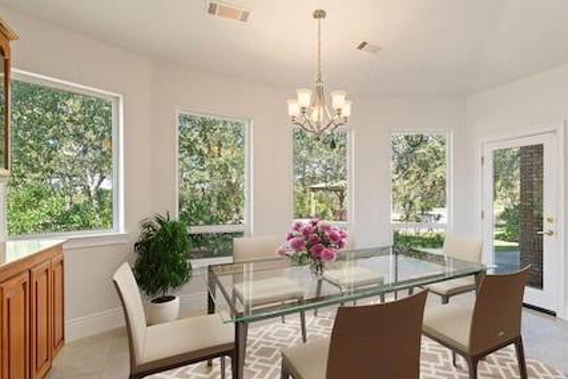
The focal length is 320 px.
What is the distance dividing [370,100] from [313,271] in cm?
290

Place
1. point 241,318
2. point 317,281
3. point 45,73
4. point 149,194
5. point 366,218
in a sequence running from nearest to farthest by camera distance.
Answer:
point 241,318
point 317,281
point 45,73
point 149,194
point 366,218

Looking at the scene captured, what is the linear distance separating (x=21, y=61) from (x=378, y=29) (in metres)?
2.89

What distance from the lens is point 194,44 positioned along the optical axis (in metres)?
3.20

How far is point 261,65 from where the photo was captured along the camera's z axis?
3.59 m

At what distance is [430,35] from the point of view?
269 centimetres

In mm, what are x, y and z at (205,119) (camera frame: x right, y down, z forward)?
(-878, -832, 4009)

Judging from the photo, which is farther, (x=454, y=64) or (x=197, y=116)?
(x=197, y=116)

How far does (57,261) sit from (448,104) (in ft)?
15.1

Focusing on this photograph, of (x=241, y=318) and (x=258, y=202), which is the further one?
(x=258, y=202)

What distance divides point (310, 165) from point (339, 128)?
654 millimetres

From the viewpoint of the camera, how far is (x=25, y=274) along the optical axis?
2054 millimetres

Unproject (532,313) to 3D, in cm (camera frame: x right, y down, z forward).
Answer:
(283, 140, 326)

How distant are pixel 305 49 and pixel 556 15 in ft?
6.83

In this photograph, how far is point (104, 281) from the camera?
3341 mm

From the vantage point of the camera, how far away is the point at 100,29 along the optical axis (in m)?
3.06

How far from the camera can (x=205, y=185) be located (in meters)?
3.99

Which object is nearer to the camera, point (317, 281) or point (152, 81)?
point (317, 281)

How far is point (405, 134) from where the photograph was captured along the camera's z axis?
175 inches

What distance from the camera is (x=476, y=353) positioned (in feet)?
5.28

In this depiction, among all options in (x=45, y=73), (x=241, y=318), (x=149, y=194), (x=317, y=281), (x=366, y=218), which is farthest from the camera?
(x=366, y=218)

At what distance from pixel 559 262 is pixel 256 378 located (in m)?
3.29

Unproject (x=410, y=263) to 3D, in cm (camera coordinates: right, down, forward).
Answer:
(111, 64, 264)
